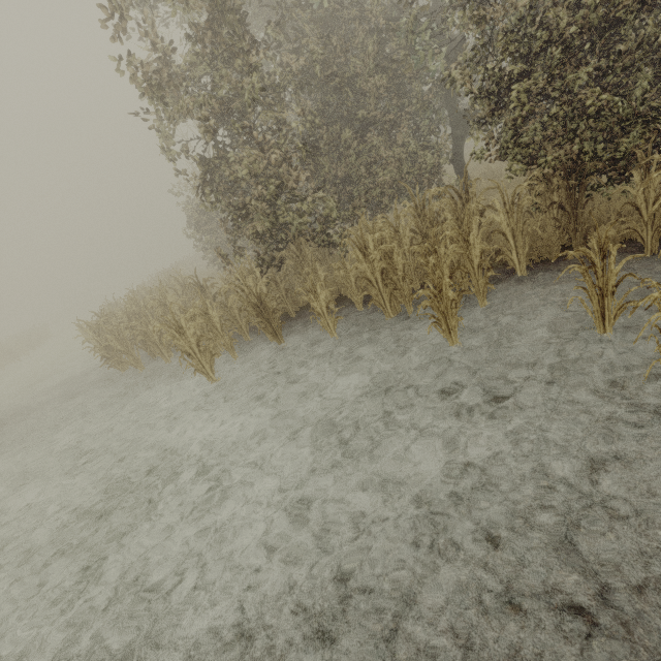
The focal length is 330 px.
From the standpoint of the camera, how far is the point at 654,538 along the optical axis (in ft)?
7.14

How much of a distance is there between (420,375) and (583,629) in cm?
290

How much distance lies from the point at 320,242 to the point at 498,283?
15.7 feet

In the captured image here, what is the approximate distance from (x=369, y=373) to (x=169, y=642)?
3.67m

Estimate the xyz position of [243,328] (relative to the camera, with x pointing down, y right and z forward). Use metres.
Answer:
(-0.04, -2.27, 8.59)

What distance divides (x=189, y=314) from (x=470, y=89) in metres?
6.64

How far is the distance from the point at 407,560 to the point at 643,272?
193 inches

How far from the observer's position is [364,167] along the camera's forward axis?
9.52 meters

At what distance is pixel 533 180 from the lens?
544 cm

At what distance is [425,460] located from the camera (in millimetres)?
3408

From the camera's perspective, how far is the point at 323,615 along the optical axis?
2.57 meters

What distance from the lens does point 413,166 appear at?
10672mm

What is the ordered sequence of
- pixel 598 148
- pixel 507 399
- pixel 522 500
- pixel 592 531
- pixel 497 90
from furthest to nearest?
pixel 497 90 → pixel 598 148 → pixel 507 399 → pixel 522 500 → pixel 592 531

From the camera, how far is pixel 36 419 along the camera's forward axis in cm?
1028

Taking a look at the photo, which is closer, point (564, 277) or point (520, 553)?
point (520, 553)

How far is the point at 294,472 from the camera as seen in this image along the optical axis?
4004mm

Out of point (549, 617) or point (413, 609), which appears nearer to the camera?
point (549, 617)

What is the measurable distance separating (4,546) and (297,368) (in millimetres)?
5259

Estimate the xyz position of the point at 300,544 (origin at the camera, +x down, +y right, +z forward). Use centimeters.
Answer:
(205, -29, 316)

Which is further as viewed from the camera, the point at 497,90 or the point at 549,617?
the point at 497,90

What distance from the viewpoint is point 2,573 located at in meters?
4.57

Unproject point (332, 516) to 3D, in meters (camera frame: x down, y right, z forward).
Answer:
(1.85, 0.02, 3.28)

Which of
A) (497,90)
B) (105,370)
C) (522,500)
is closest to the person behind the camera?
(522,500)
